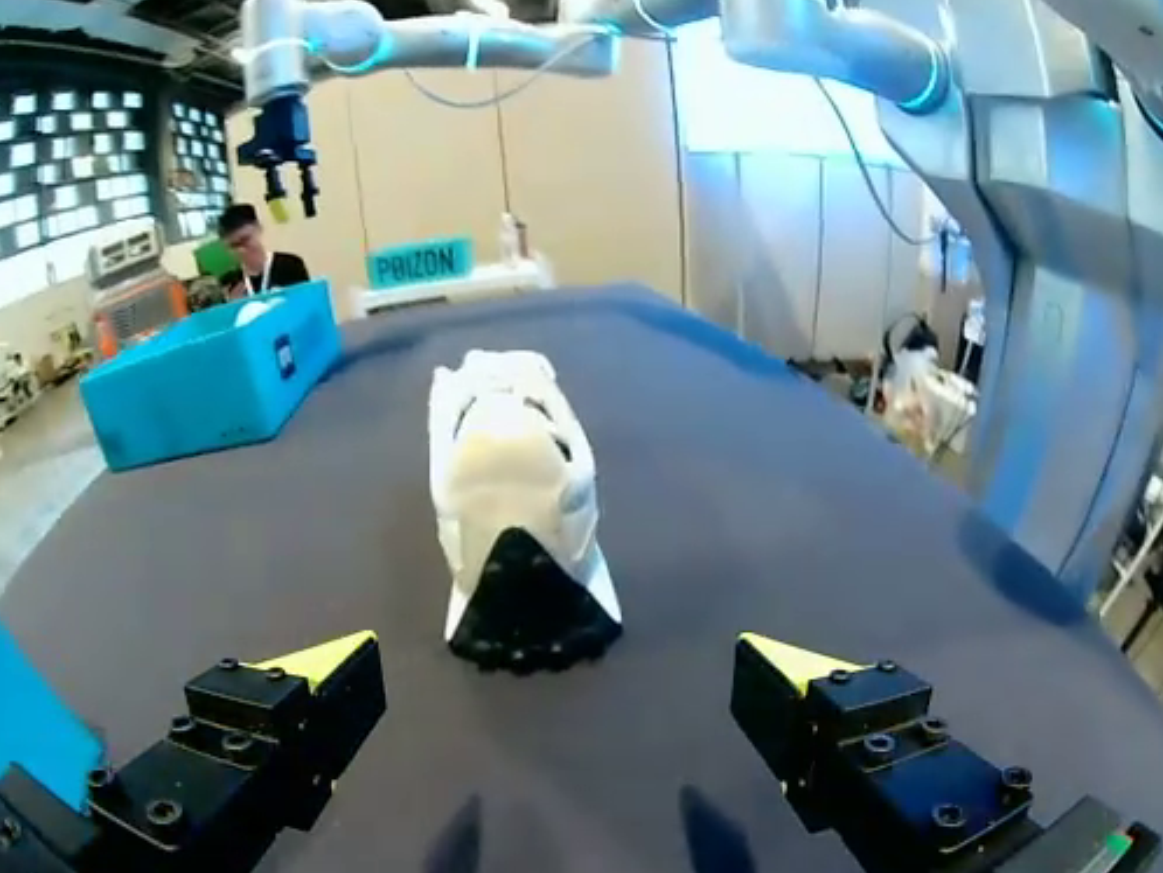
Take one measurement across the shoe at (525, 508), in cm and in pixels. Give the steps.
Real size ≈ 7.6 cm
Edges: (435, 517), (598, 501)
Size in the image = √((598 - 435)² + (517 - 501)²) = 164 px
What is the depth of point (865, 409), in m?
2.13
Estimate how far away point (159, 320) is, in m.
2.60
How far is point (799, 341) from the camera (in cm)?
245.0
